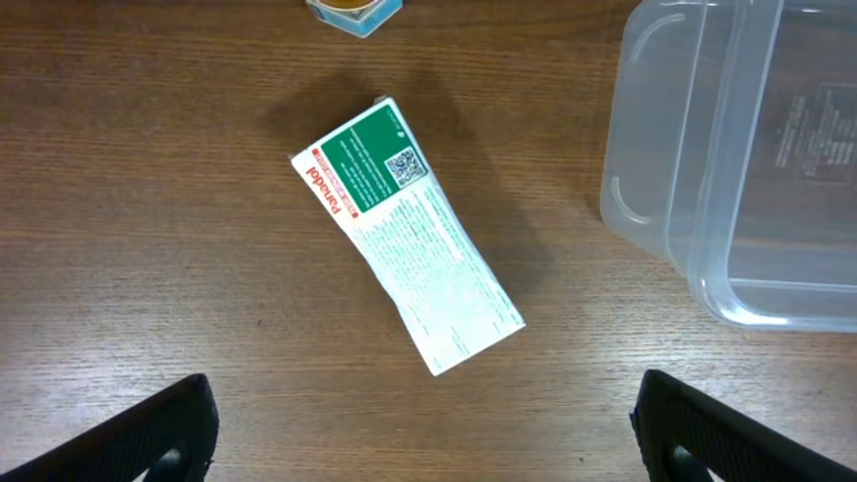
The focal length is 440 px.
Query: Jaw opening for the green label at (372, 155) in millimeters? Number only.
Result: 34
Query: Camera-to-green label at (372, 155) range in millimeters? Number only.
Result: 185
